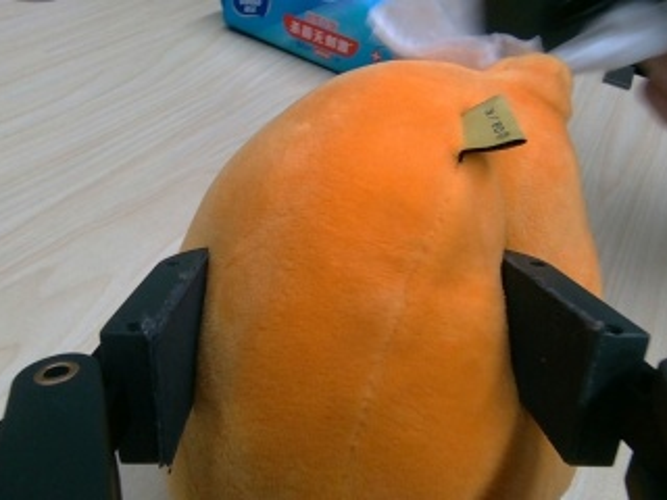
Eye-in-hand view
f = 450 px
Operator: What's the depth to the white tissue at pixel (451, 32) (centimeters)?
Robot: Around 14.5cm.
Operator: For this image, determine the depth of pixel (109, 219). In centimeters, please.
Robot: Around 20.6cm.
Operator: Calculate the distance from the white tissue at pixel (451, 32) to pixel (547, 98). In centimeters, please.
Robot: Around 4.5cm.
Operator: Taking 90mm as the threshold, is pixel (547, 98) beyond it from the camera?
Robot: Yes.
